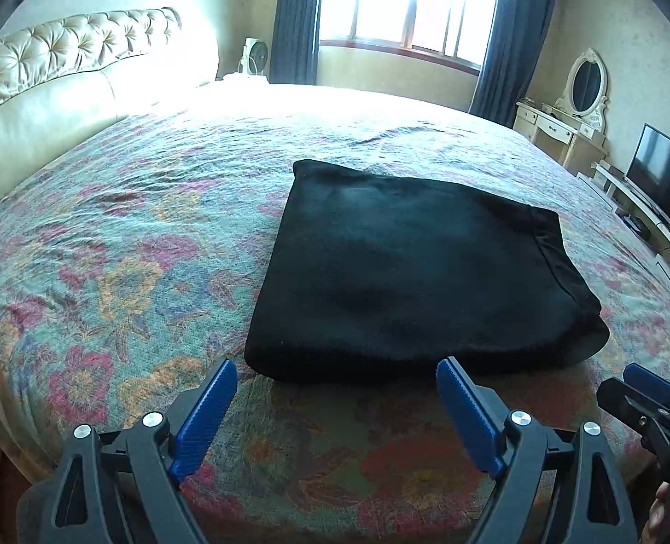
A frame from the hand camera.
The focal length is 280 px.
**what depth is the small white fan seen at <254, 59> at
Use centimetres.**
about 203.4cm

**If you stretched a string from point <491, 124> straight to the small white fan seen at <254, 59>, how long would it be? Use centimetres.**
about 214.7cm

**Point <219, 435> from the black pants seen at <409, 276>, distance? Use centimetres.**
about 16.6cm

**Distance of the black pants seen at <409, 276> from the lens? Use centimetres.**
about 20.3cm

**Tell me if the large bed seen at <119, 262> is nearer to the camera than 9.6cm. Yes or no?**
no

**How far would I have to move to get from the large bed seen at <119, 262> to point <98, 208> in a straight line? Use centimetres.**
about 19.2cm

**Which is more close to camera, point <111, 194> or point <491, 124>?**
point <111, 194>

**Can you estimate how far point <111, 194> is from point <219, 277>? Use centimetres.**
about 32.6cm

